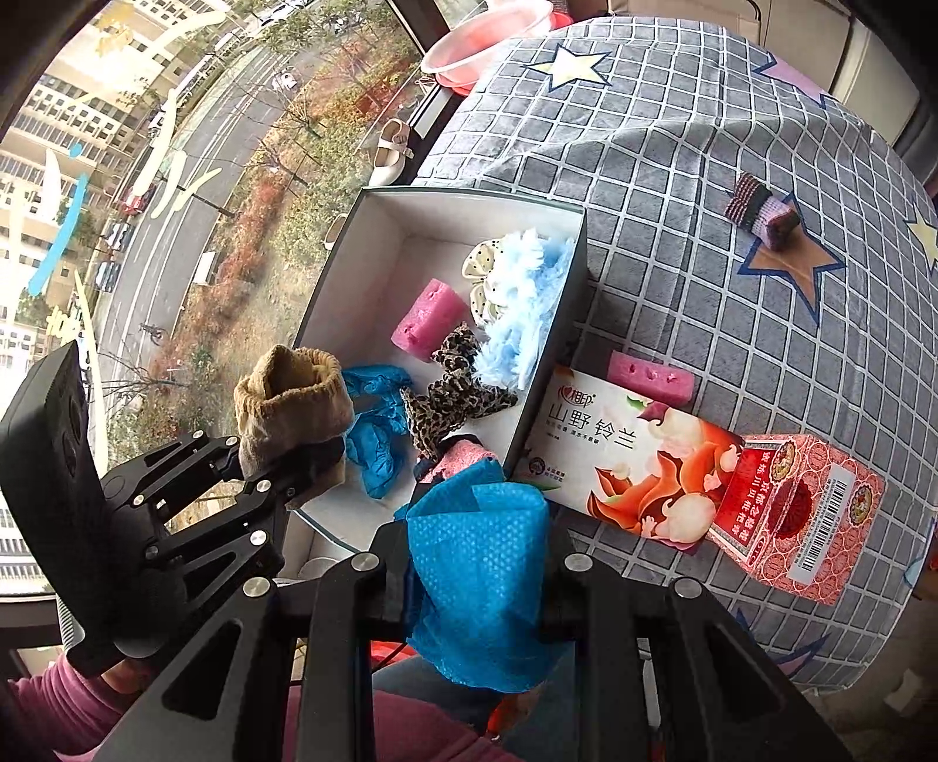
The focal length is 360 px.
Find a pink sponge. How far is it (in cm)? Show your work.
Pixel: (424, 319)
Edge pixels: (403, 351), (455, 293)
Apparent size = √((455 - 403)² + (351 - 293)²) = 78 px
Physical size ≈ 6.9 cm
Depth = focal length · physical size / apparent size = 360 · 6.9 / 78 = 31.8 cm
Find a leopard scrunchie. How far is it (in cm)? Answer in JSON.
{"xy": [458, 393], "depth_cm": 29.0}
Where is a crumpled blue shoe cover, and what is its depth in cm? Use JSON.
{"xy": [481, 527], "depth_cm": 8.2}
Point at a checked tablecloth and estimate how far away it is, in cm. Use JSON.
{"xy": [673, 146], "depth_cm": 27.8}
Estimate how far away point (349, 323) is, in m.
0.34
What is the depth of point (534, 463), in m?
0.25
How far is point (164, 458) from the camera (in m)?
0.14
